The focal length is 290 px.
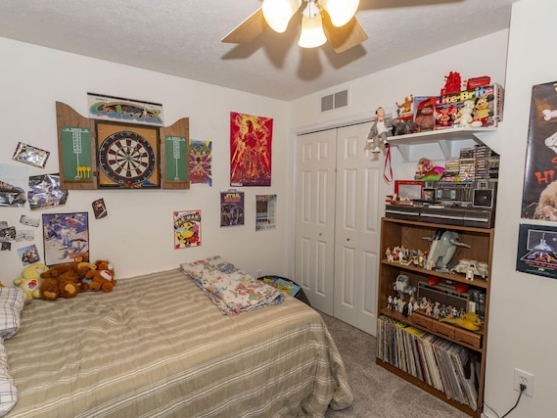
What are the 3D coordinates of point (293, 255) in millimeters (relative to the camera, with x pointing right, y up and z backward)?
(175, -562, -3546)

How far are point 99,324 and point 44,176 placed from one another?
1225 millimetres

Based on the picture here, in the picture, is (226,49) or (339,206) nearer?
(226,49)

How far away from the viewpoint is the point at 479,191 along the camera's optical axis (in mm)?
1803

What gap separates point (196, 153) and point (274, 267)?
5.32ft

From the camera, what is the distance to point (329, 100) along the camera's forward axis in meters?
2.92

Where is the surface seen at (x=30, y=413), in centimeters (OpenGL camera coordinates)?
(-93, -77, -106)

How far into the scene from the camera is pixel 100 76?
2259 millimetres

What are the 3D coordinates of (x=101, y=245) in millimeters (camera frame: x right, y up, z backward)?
(-1473, -300, -2357)

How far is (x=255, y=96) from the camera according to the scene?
3.14 meters

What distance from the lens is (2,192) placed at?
196cm

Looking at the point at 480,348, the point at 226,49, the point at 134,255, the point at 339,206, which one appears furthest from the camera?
the point at 339,206

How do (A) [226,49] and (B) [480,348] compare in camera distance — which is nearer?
(B) [480,348]

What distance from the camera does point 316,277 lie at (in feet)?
10.8

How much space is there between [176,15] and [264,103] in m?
1.63

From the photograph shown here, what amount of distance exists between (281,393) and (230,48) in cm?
230

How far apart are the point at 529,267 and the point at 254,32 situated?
1884mm

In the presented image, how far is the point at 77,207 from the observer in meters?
2.24

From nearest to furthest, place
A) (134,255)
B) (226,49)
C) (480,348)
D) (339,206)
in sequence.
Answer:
(480,348) < (226,49) < (134,255) < (339,206)

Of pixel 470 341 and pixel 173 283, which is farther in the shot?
pixel 173 283

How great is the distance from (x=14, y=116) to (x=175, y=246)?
153cm

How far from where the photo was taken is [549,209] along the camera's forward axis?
1.52 metres

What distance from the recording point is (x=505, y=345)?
1.70 m
